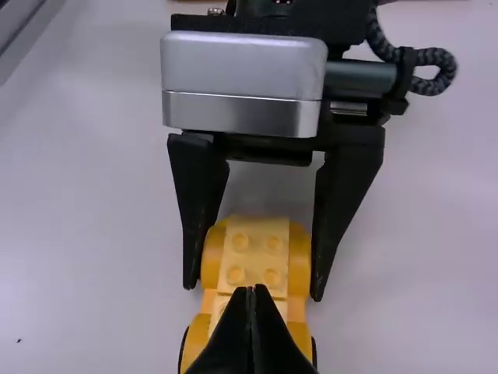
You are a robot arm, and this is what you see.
**State the lateral offset of the dark wheel at (184, 339) with respect to the gripper tips. I need it in centimeters. No need to be exact.**
Left 3 cm

**distance from camera to the dark wheel at (184, 339)? I need it in centimeters. No need to be exact.**
14 cm

